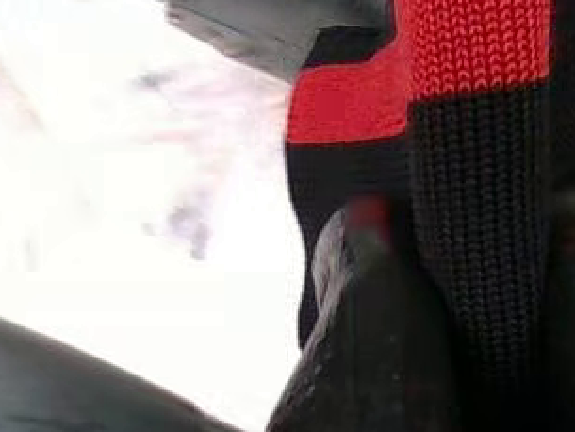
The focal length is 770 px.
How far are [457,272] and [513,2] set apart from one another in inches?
0.91

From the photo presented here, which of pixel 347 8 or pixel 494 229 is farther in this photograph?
pixel 347 8

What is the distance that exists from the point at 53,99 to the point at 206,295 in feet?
1.300

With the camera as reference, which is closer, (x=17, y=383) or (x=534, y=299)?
(x=534, y=299)

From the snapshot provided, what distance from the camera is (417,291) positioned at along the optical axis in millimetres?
66

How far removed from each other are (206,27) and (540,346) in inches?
11.39

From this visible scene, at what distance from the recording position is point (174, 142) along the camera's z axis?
3.511ft

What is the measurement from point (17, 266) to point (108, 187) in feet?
0.528

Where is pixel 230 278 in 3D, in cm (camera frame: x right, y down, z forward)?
(-6.9, 8.0, 97.2)

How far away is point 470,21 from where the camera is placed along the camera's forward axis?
6.3 centimetres

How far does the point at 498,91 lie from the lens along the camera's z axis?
0.205ft

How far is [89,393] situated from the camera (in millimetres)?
225

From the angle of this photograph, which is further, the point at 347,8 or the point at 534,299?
the point at 347,8

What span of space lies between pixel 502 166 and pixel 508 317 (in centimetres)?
1.3

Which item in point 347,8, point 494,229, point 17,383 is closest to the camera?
point 494,229

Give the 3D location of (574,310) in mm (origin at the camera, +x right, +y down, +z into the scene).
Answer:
(24, 8, 62)

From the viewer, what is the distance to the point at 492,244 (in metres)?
0.064

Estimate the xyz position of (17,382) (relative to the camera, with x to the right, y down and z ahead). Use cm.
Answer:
(-7.1, 4.5, 21.1)

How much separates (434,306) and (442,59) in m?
0.021

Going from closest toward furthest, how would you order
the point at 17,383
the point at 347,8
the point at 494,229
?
1. the point at 494,229
2. the point at 17,383
3. the point at 347,8

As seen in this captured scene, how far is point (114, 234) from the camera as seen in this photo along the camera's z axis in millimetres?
1051

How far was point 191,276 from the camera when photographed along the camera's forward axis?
992 millimetres

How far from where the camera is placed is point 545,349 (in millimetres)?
63
